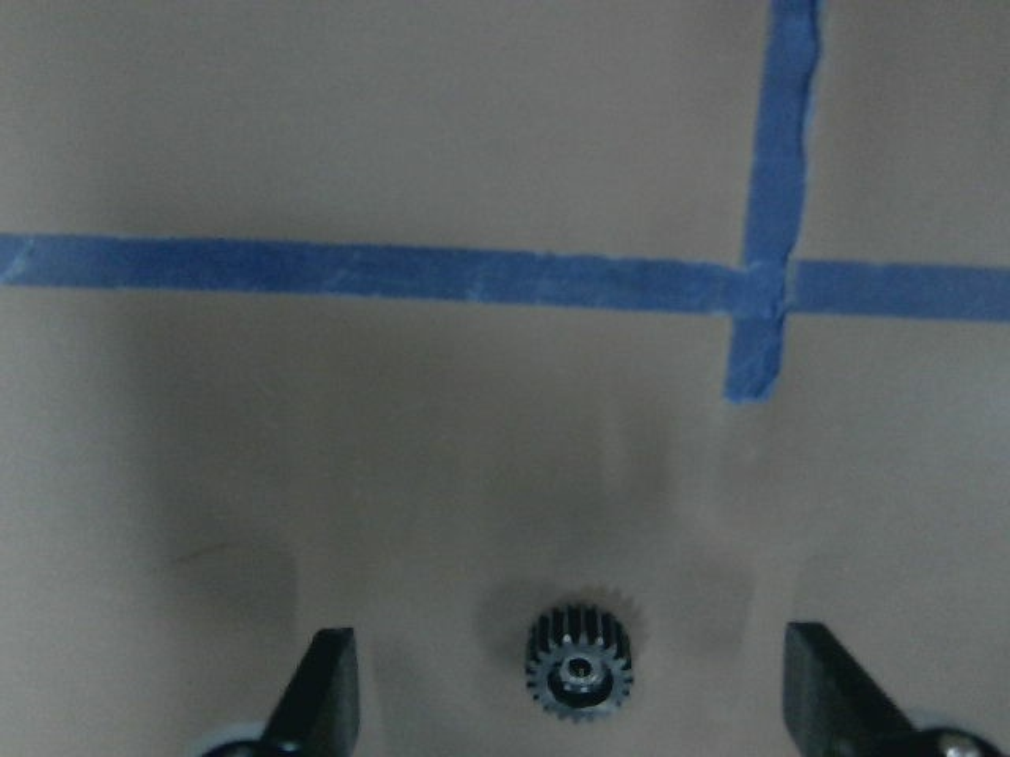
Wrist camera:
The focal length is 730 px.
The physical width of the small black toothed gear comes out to 2 cm.
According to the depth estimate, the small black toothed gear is 15 cm from the camera.
